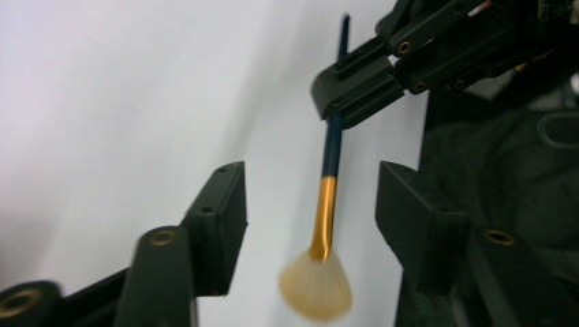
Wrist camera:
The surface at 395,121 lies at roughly 0.248 m from the camera.
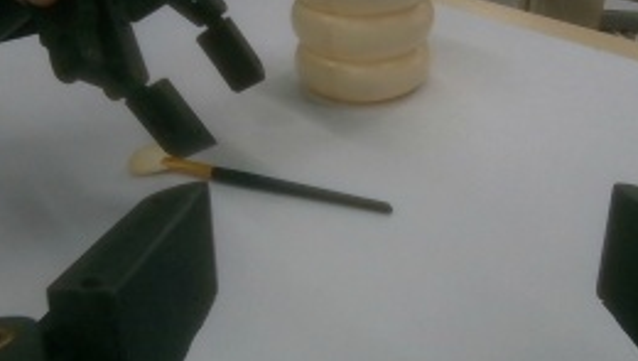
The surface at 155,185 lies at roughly 0.315 m from the camera.
